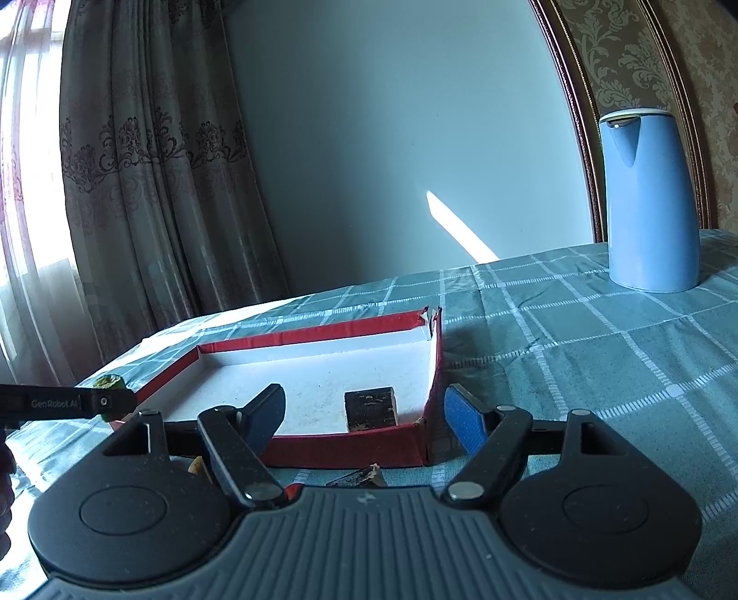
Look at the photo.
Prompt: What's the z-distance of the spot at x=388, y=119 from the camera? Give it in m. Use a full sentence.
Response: From where the picture was taken, the spot at x=388, y=119 is about 1.028 metres away.

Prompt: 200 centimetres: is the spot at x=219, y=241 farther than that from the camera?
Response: No.

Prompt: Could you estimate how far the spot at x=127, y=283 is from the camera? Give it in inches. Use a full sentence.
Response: In camera coordinates, the spot at x=127, y=283 has a depth of 34.4 inches.

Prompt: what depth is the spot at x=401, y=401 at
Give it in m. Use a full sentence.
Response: The camera sees the spot at x=401, y=401 at a depth of 0.267 metres.

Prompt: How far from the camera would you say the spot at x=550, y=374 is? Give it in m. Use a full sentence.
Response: The camera sees the spot at x=550, y=374 at a depth of 0.237 metres.

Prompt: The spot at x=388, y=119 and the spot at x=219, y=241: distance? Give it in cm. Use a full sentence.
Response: Measured in 3D, the distance from the spot at x=388, y=119 to the spot at x=219, y=241 is 74.8 centimetres.

